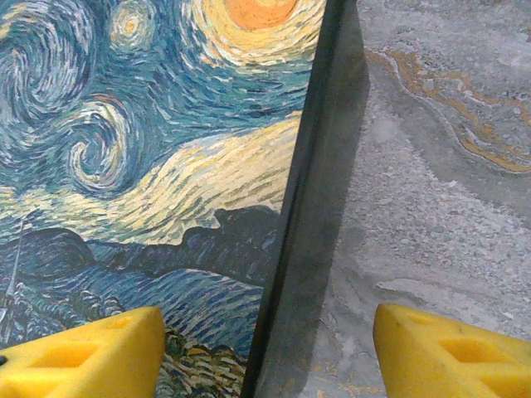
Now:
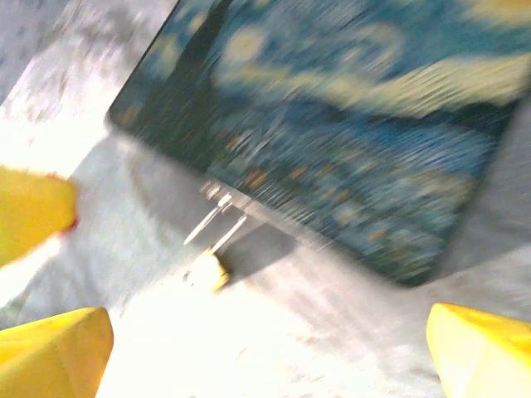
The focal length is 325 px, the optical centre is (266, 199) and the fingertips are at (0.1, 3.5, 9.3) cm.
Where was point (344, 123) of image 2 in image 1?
[87, 269]
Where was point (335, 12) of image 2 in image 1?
[54, 73]
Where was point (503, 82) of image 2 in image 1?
[272, 166]
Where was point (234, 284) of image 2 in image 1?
out of view
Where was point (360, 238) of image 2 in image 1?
out of view
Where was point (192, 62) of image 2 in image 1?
out of view
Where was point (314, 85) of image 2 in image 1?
[46, 208]
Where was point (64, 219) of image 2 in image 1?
out of view
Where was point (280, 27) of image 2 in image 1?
out of view
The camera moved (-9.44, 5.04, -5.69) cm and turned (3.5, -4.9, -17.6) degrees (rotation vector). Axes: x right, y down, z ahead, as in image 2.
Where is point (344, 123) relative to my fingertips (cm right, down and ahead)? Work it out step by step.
Match in image 1: (87, 269)
Lens distortion: small
Corrected for the turn = (87, 269) rotated by (-3.5, 4.9, 17.6) degrees = (105, 235)
Shift in x = 105 - 344 = -239 px
Pixels from centre = 105 - 266 = -161 px
Depth = (focal length * move right - pixels from centre * move ahead) / shift = (325 * (-9.44) - (-161) * (-5.69)) / (-239) = (-3068 - 916.09) / (-239) = -3984.09 / (-239) = 16.7 cm
Right of the camera = (x - centre x) * depth / focal length = (344 - 266) * 16.7 / 325 = 4.0 cm
Down from the camera = (y - centre y) * depth / focal length = (123 - 199) * 16.7 / 325 = -3.9 cm
Offset = (right, down, depth) - fingertips = (4.0, -3.9, 16.7) - (0.1, 3.5, 9.3) = (3.9, -7.4, 7.4) cm
Would closing now pinch that exact spot? no
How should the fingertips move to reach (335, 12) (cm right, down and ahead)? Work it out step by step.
Match in image 1: (54, 73)
Lens distortion: small
Corrected for the turn = (54, 73) rotated by (-3.5, 4.9, 17.6) degrees = (137, 50)
Shift in x = 137 - 335 = -198 px
Pixels from centre = 137 - 266 = -129 px
Depth = (focal length * move right - pixels from centre * move ahead) / shift = (325 * (-9.44) - (-129) * (-5.69)) / (-198) = (-3068 - 734.01) / (-198) = -3802.01 / (-198) = 19.2 cm
Right of the camera: about 4.1 cm
Down from the camera: about -11.2 cm
Offset = (right, down, depth) - fingertips = (4.1, -11.2, 19.2) - (0.1, 3.5, 9.3) = (4.0, -14.7, 9.9) cm
Would closing now pinch that exact spot? no
